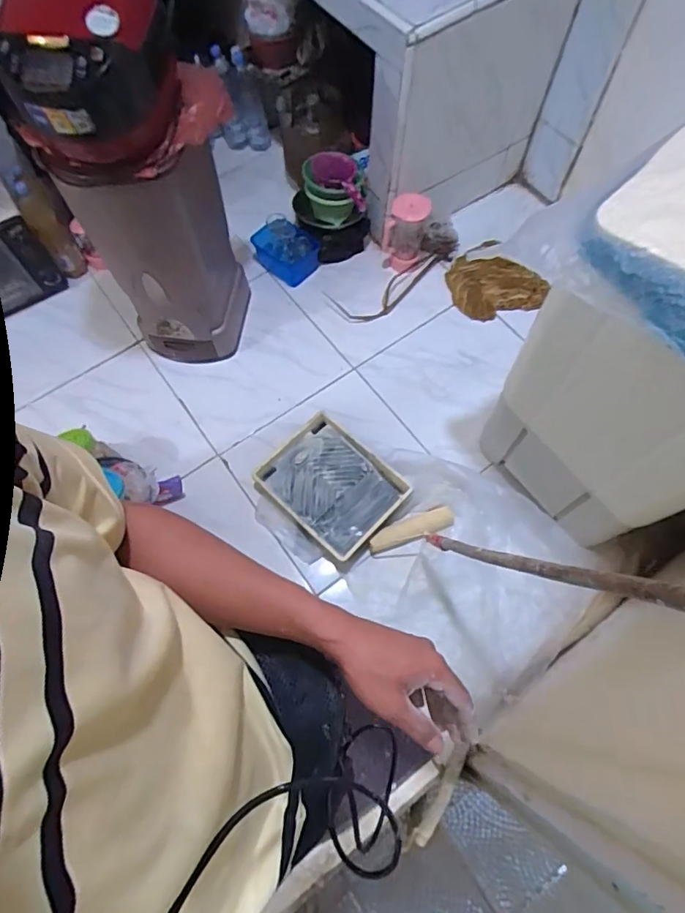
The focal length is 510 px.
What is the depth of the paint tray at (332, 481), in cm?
142.4
